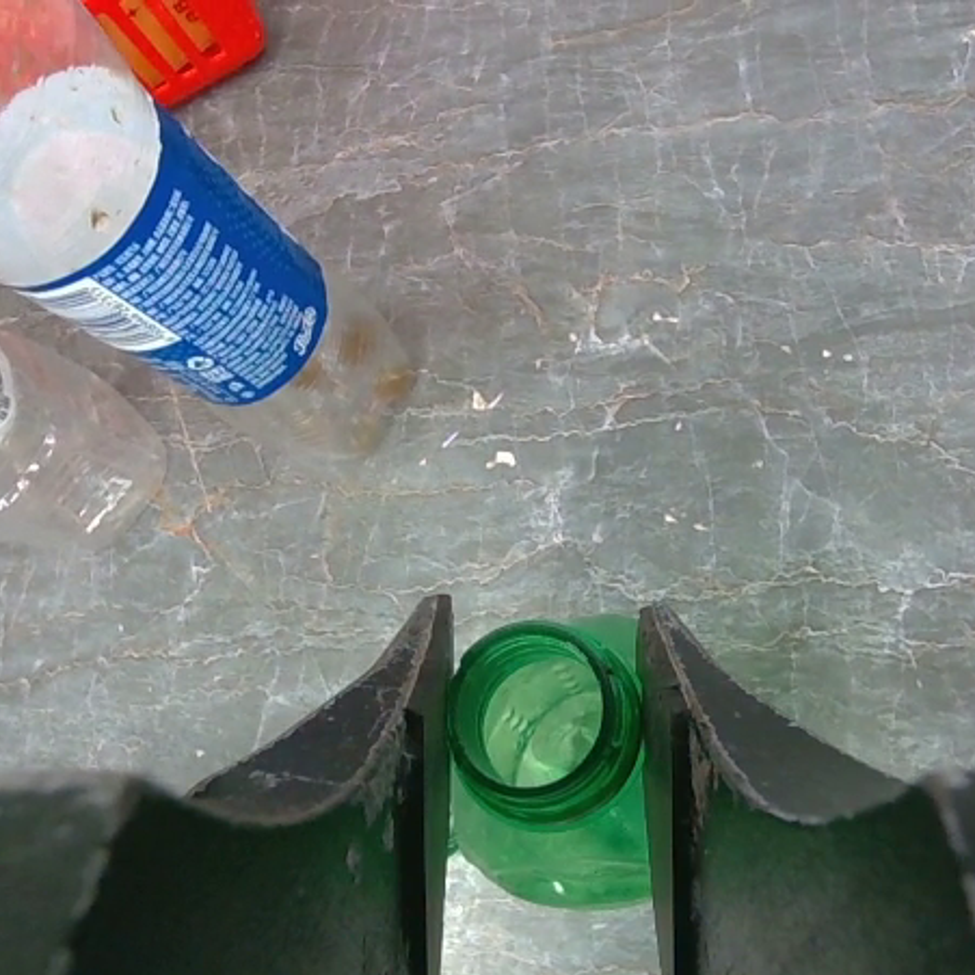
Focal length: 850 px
Is the green bottle at (550, 757) at a distance of less than 0.014 meters from the tips of the gripper fingers? Yes or no? -> no
